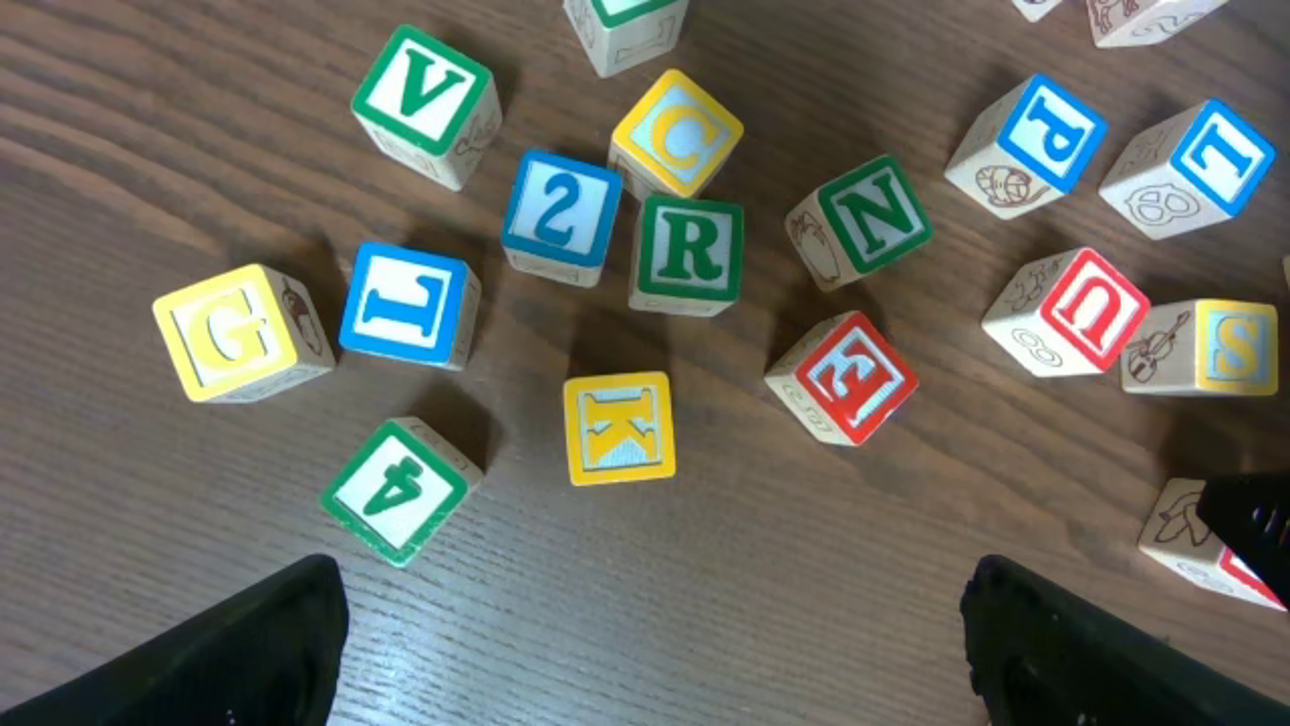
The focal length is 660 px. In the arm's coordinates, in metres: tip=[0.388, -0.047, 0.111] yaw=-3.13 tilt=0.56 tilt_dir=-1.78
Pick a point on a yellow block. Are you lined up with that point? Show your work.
Yellow block: pixel (619, 440)
Where the gripper would land: (594, 500)
Offset right in the image ~ 0.004 m
Offset up in the image ~ 0.020 m
Image right, in the arm's axes = (cos(yaw), sin(yaw)) = (cos(-3.13), sin(-3.13)) = (-1.000, -0.012)
Image up, in the arm's axes = (-sin(yaw), cos(yaw)) = (0.012, -1.000)
Move = offset right * image right + offset up * image up = 0.004 * (-1.000, -0.012) + 0.020 * (0.012, -1.000) = (-0.004, -0.020) m
New position = tip + move = (0.388, -0.047) + (-0.004, -0.020) = (0.384, -0.067) m
Distance to move = sqrt((-0.004)**2 + (-0.020)**2) = 0.02040 m
Lined up (within 0.02 m)? 0.02040 >= 0.02, so no
